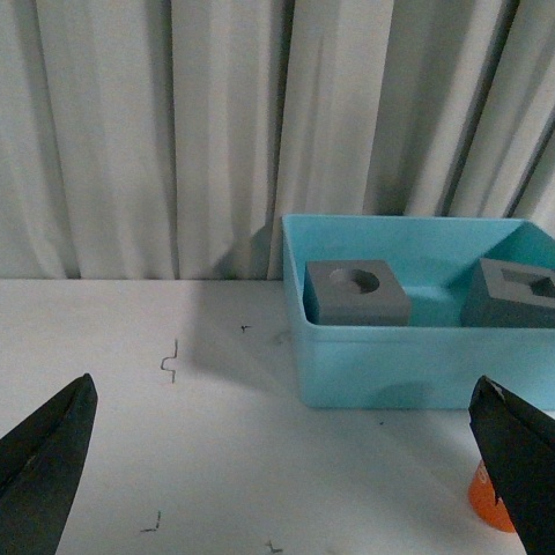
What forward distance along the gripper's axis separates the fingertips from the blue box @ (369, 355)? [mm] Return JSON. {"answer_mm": 236}
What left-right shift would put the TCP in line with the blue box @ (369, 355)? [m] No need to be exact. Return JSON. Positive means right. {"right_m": 0.11}
